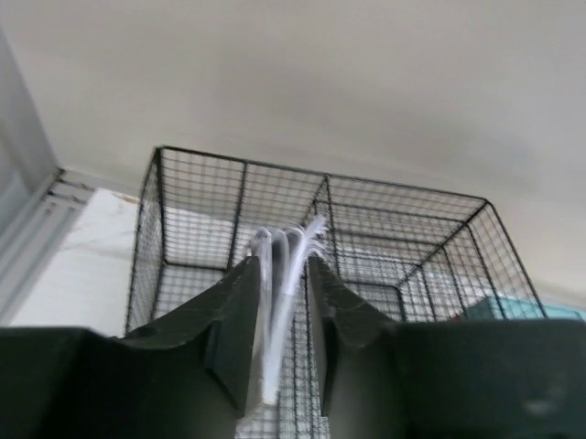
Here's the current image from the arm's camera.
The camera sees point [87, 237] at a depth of 0.551 m.
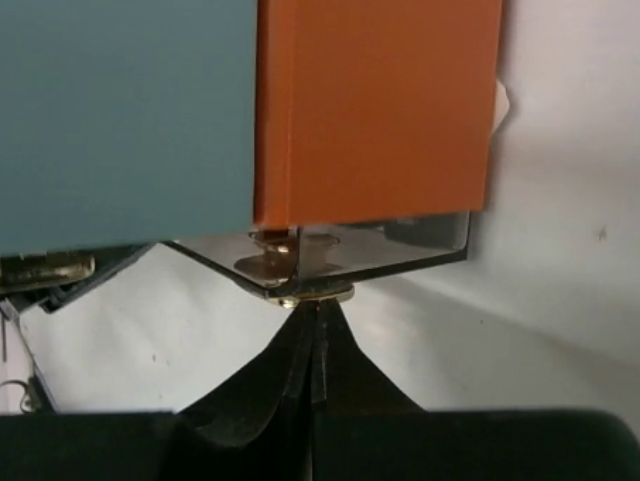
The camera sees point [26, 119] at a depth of 0.082 m.
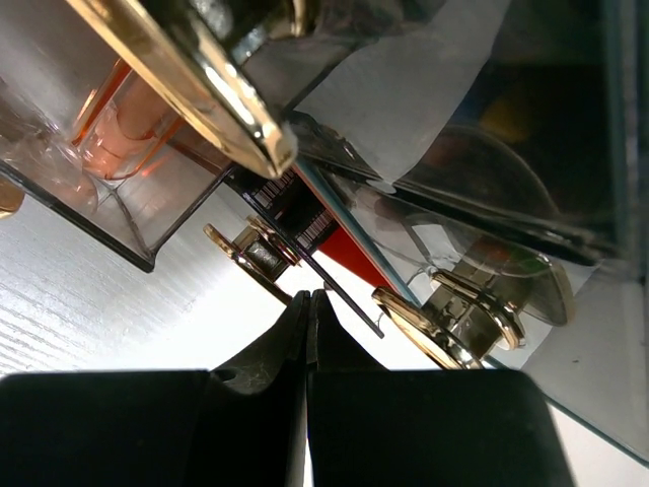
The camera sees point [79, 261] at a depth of 0.144 m.
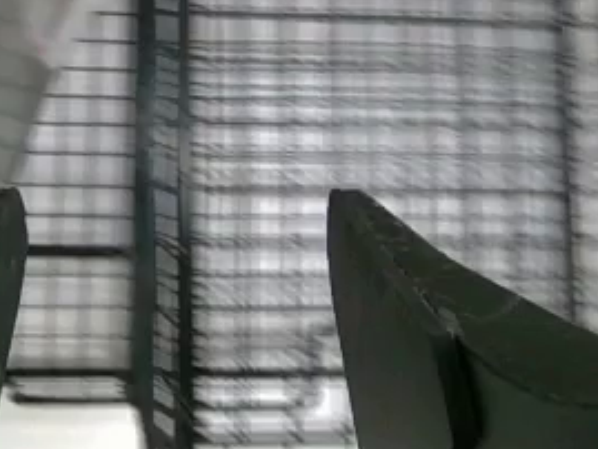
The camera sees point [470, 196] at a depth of 0.438 m.
